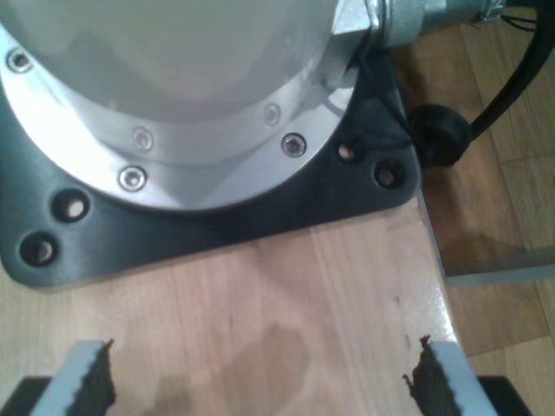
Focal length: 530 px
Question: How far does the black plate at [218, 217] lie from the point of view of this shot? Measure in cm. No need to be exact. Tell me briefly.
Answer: About 17 cm from the camera.

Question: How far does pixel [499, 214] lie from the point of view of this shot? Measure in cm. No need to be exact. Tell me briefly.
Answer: About 97 cm from the camera.

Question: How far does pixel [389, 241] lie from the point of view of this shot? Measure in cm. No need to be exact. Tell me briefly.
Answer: About 20 cm from the camera.

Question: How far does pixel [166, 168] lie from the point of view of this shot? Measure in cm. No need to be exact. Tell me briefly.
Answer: About 14 cm from the camera.

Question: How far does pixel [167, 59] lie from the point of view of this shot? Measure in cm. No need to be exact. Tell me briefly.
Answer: About 8 cm from the camera.

